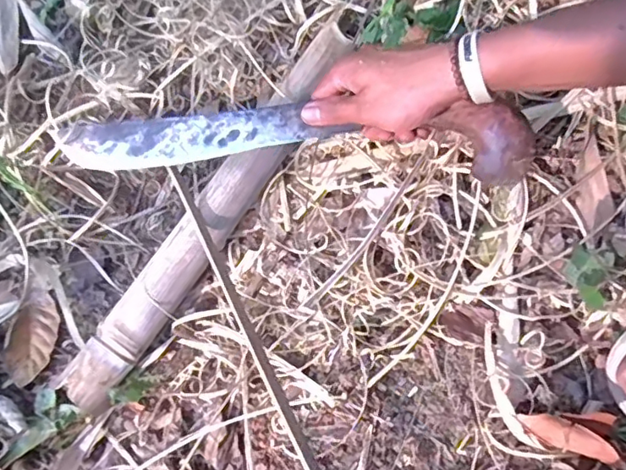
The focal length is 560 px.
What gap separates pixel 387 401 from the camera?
0.466 meters

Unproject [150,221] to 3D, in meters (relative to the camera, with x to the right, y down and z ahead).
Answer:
(-0.151, -0.012, 0.518)

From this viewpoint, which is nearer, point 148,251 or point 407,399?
point 407,399

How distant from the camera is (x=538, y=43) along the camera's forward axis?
356 mm

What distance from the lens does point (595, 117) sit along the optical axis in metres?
0.500

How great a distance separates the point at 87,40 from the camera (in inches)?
21.34

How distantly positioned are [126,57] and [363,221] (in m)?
0.286

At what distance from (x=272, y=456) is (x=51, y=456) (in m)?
0.190

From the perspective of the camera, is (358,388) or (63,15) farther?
(63,15)

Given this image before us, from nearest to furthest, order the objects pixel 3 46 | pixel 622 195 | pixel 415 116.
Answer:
pixel 415 116 → pixel 622 195 → pixel 3 46

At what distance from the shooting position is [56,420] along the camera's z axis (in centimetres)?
46.1

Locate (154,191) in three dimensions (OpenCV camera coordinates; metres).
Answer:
(-0.151, -0.041, 0.529)

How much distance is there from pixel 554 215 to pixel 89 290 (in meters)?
0.430

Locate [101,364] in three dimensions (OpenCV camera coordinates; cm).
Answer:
(-17.2, 10.6, 45.3)

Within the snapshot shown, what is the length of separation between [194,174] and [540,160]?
0.325 meters

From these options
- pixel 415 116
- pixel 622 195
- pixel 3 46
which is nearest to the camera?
pixel 415 116

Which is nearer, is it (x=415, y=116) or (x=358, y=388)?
(x=415, y=116)

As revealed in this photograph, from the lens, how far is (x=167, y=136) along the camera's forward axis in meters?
0.467

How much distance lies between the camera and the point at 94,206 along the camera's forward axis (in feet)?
1.721

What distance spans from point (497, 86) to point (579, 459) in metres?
0.296

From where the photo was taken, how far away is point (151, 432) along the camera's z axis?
0.477m

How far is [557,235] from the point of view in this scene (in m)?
0.502

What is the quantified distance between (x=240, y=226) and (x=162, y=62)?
0.184m
